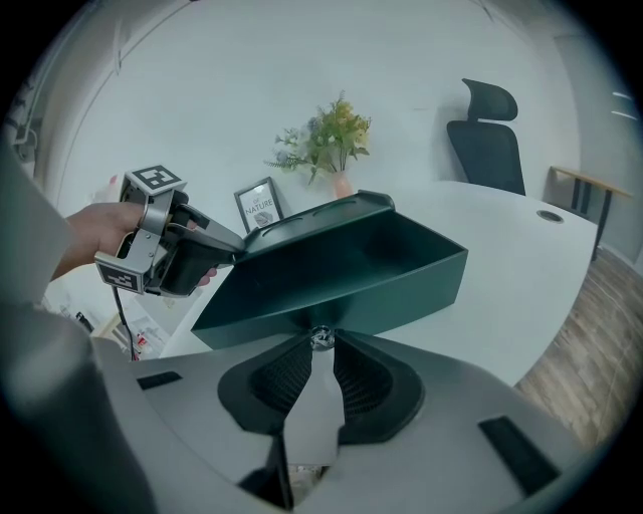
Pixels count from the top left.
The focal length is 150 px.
[INFO] depth to the spot at pixel (407,236): 16 centimetres
[INFO] closer to viewer the spot at pixel (222,163) vs the spot at pixel (352,348): the spot at pixel (352,348)
[INFO] distance from camera to the spot at pixel (239,229): 56 centimetres
[INFO] camera-to-spot at pixel (335,229) distance: 19 centimetres
[INFO] the spot at pixel (257,242) z distance from camera: 23 centimetres
[INFO] depth to the spot at pixel (296,183): 51 centimetres
[INFO] d(the spot at pixel (352,348), the spot at pixel (222,163)): 66 centimetres
